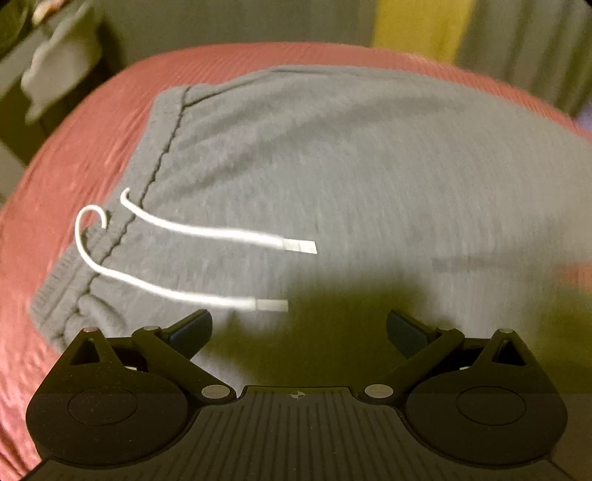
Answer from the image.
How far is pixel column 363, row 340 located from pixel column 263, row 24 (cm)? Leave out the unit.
120.6

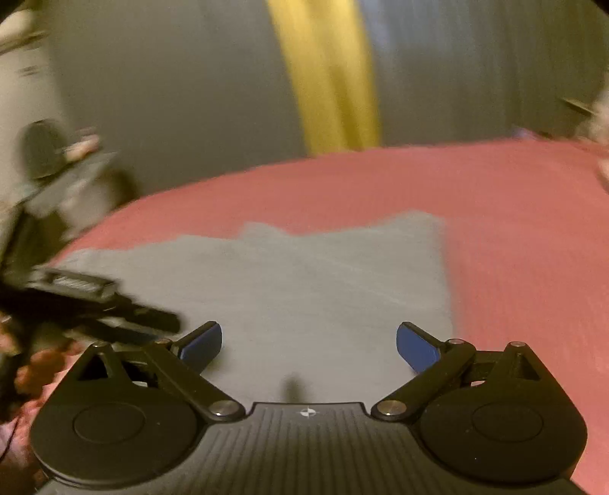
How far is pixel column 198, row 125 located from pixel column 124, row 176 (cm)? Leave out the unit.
66.5

